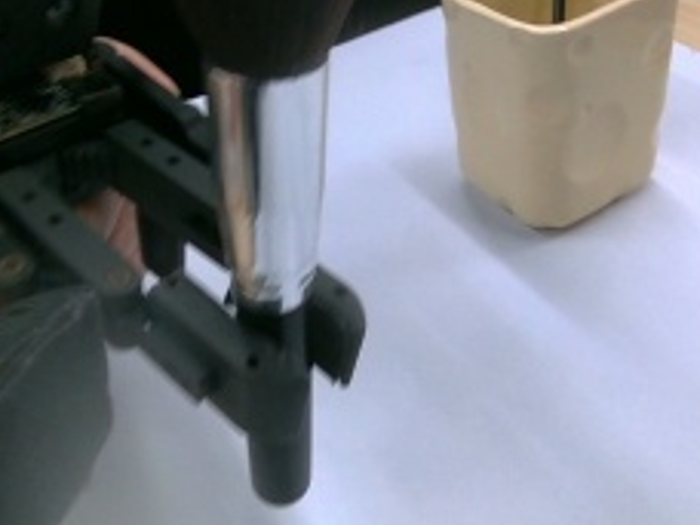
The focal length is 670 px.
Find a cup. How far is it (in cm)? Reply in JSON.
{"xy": [560, 81], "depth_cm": 27.0}
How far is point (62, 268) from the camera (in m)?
0.146
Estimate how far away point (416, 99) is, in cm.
44.8
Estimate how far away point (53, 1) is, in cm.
16.5
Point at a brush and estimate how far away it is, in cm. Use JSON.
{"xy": [268, 188], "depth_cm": 11.3}
